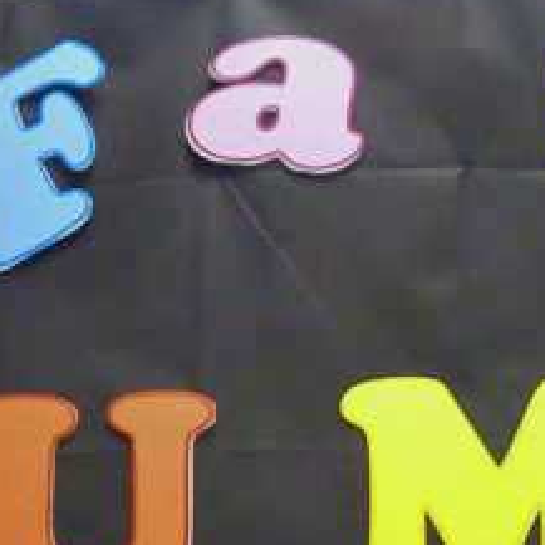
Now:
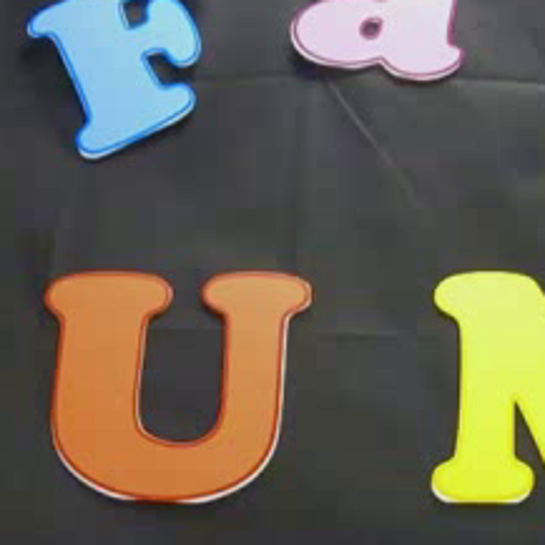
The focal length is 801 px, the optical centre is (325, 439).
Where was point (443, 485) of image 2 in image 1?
out of view
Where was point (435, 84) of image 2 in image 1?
[335, 176]
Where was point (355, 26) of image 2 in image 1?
[251, 116]
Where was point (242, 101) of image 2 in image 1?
[139, 205]
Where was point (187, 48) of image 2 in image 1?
[82, 150]
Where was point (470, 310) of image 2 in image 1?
[378, 419]
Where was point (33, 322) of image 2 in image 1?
out of view
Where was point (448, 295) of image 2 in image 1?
[354, 404]
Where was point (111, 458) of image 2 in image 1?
out of view
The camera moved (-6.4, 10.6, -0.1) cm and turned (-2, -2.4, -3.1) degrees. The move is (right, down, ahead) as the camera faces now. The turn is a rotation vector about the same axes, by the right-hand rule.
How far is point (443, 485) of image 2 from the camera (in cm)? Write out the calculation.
Match in image 1: out of view, so can't triangulate
Depth ≈ 81.9 cm
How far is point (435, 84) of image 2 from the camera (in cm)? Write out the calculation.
Match in image 1: (335, 176)
Lens distortion: too large to triangulate
Depth ≈ 85.3 cm
